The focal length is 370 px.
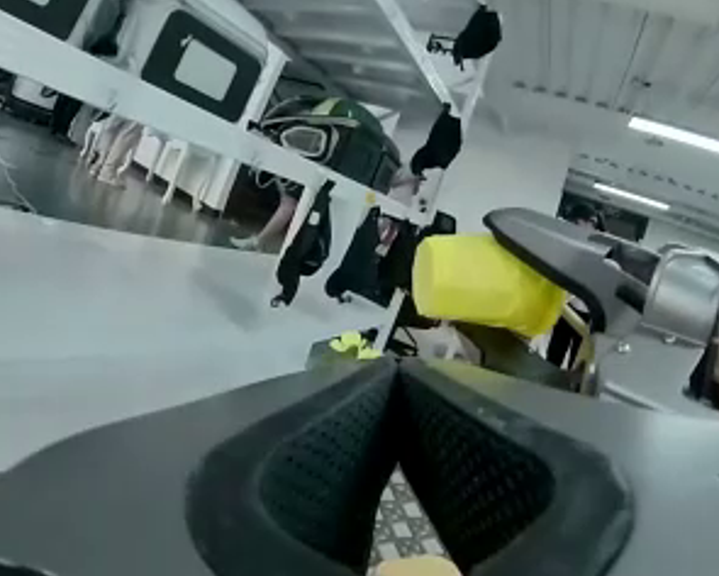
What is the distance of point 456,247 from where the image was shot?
0.210m

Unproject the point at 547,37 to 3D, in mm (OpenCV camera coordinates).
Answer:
(1597, -2030, 2368)

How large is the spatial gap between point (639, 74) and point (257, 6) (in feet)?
10.491

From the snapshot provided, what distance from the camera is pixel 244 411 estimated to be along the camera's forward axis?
0.086 metres

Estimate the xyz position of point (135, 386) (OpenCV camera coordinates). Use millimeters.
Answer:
(-341, 166, 544)

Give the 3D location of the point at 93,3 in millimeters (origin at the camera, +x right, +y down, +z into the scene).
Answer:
(-399, -373, 363)

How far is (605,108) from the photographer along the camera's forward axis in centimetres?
308.0

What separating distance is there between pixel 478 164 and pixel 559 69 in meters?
1.823

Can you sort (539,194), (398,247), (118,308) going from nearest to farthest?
1. (118,308)
2. (398,247)
3. (539,194)

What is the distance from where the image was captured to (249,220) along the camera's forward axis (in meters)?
3.764

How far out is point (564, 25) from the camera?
2.105m

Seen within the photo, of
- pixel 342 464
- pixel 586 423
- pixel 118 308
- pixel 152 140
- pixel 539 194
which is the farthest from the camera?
pixel 539 194

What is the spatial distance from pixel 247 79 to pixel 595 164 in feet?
17.102

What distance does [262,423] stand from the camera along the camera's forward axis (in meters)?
0.081

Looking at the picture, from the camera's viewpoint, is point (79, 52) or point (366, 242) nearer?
point (79, 52)

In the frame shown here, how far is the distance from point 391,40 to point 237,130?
59.2 centimetres

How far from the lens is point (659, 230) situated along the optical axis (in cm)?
418.2

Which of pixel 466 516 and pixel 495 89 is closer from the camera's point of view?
pixel 466 516

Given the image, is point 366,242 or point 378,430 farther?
point 366,242

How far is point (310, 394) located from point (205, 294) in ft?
2.975

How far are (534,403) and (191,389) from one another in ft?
2.048

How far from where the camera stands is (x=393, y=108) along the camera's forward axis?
1482 millimetres

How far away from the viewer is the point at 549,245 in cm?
17.2
